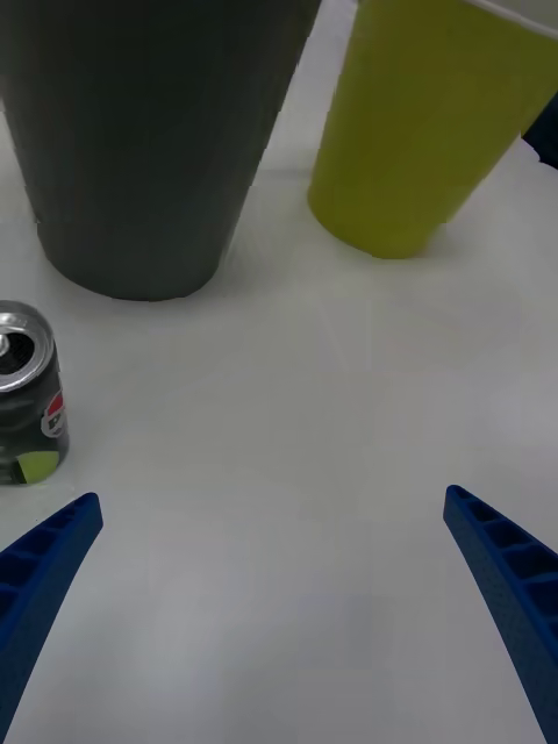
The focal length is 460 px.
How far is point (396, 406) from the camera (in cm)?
37.9
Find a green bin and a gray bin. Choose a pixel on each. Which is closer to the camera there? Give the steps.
Green bin: at (429, 128), depth ≈ 37.4 cm
Gray bin: at (140, 151), depth ≈ 25.4 cm
Comparison: 25.4 < 37.4
Answer: gray bin
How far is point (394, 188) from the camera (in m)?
0.424
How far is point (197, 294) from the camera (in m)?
0.388
